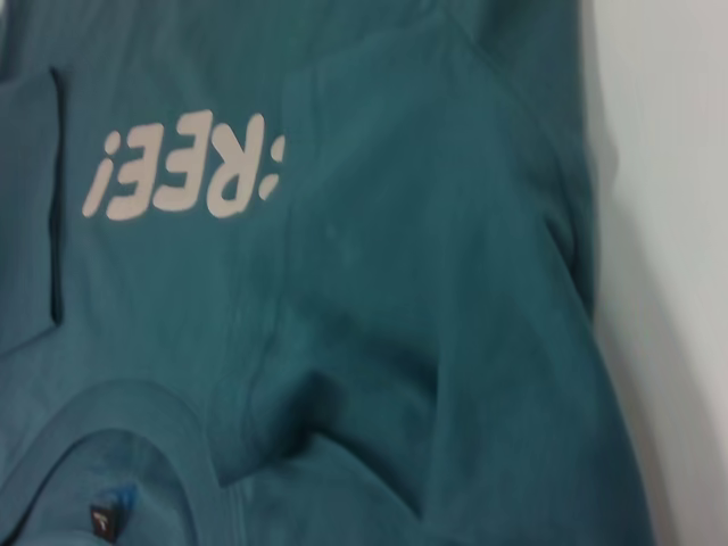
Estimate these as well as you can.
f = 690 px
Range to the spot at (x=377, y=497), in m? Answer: 0.239
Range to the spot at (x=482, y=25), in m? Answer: 0.261
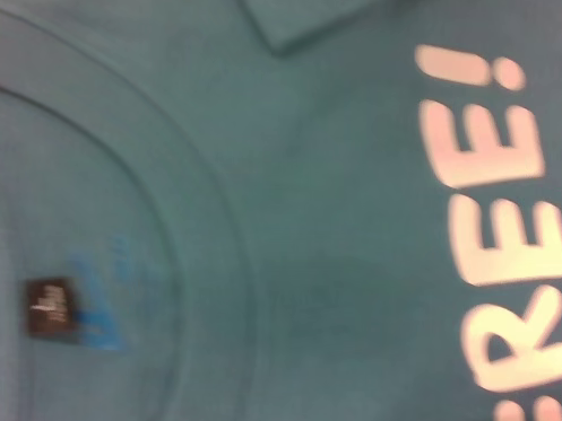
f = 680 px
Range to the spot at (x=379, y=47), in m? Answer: 0.277
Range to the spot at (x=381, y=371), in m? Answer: 0.245
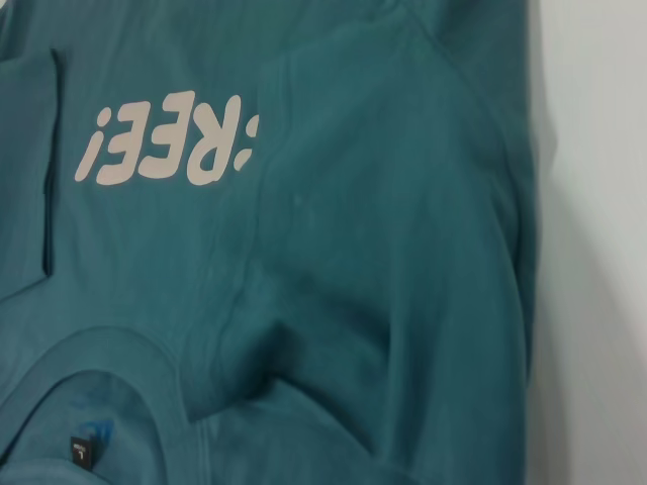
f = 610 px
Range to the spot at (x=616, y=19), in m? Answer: 0.226
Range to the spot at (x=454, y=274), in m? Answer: 0.215
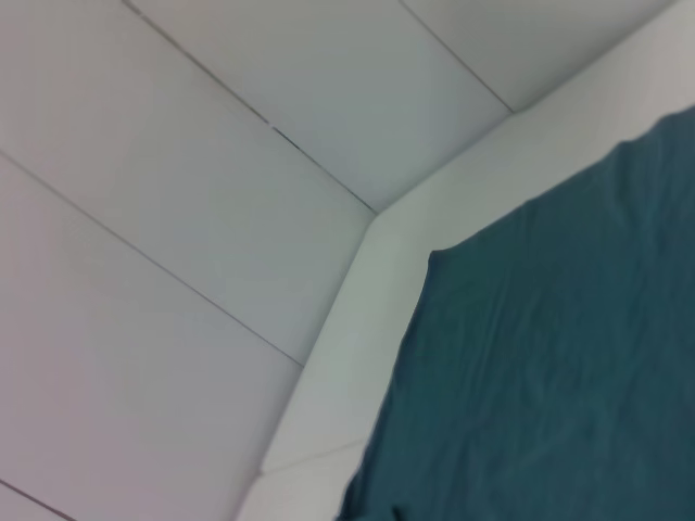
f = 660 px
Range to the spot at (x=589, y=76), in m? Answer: 0.939
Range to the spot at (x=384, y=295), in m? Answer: 1.057
